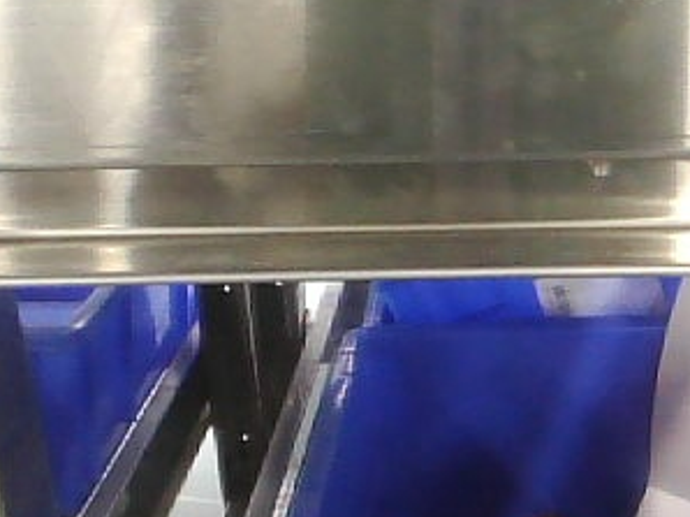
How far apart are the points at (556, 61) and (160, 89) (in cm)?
9.4
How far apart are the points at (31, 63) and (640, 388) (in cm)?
68.8
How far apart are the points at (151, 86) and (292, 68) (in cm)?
3.4
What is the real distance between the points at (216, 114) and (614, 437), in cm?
68.9
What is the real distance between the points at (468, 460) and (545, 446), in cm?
6.2
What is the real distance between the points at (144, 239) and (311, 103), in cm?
7.3
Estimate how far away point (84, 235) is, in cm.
30.9
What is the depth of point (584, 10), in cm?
26.4
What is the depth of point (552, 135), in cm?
27.3
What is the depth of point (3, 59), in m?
0.267
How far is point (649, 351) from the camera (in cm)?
87.3
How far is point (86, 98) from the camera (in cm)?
27.0
